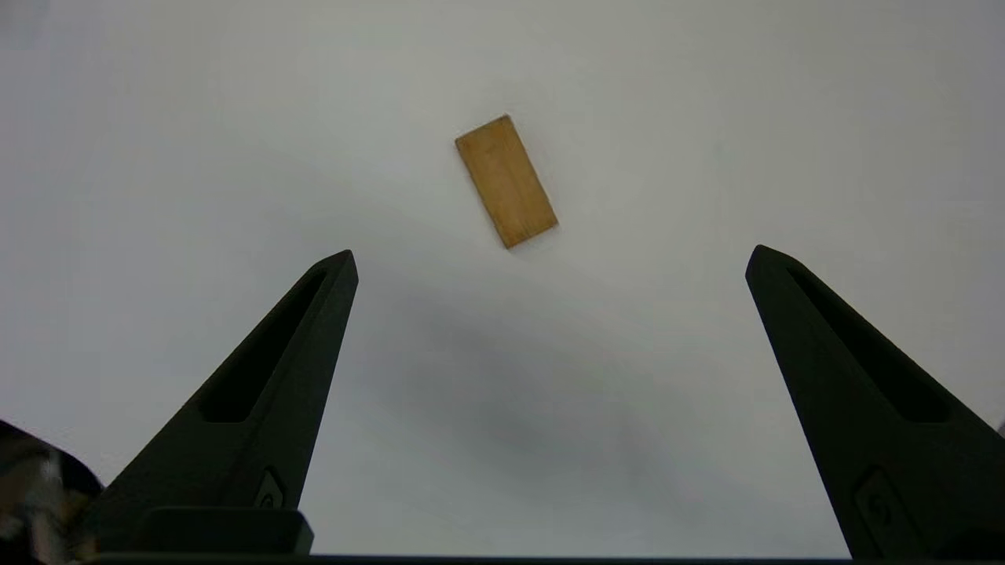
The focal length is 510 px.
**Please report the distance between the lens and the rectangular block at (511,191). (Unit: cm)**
Roughly 26.7cm from the viewpoint.

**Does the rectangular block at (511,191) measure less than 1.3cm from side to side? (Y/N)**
N.

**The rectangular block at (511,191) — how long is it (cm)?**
It comes to about 6.3cm.

